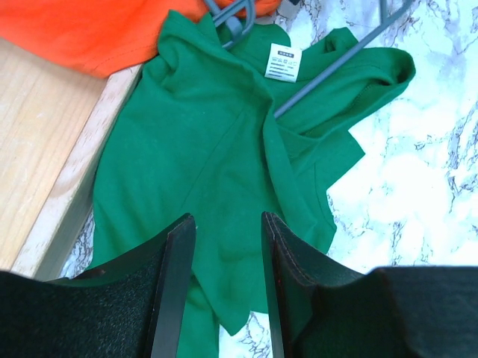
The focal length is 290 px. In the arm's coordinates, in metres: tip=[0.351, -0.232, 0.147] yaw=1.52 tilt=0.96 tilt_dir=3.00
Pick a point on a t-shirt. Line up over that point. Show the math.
T-shirt: pixel (198, 145)
Going straight down, the gripper lands at: (215, 214)
Offset right in the picture ≈ -0.016 m
Offset up in the picture ≈ 0.059 m
Picture right, in the arm's axes = (cos(yaw), sin(yaw)) = (cos(1.52), sin(1.52)) = (0.051, 0.999)
Picture up, in the arm's axes = (-sin(yaw), cos(yaw)) = (-0.999, 0.051)
Move = offset right × picture right + offset up × picture up = -0.016 × (0.051, 0.999) + 0.059 × (-0.999, 0.051) = (-0.060, -0.013) m
Target = tip + move = (0.351, -0.232) + (-0.060, -0.013) = (0.291, -0.245) m
Length of the move = √((-0.060)² + (-0.013)²) = 0.061 m
Lined up before the move (within 0.02 m)? 0.061 ≥ 0.02, so no
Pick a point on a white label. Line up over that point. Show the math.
White label: pixel (284, 59)
Going straight down, the gripper lands at: (215, 214)
Offset right in the picture ≈ 0.064 m
Offset up in the picture ≈ 0.145 m
Picture right, in the arm's axes = (cos(yaw), sin(yaw)) = (cos(1.52), sin(1.52)) = (0.051, 0.999)
Picture up, in the arm's axes = (-sin(yaw), cos(yaw)) = (-0.999, 0.051)
Move = offset right × picture right + offset up × picture up = 0.064 × (0.051, 0.999) + 0.145 × (-0.999, 0.051) = (-0.142, 0.071) m
Target = tip + move = (0.351, -0.232) + (-0.142, 0.071) = (0.209, -0.161) m
Length of the move = √((-0.142)² + 0.071²) = 0.159 m
Lined up before the move (within 0.02 m)? 0.159 ≥ 0.02, so no
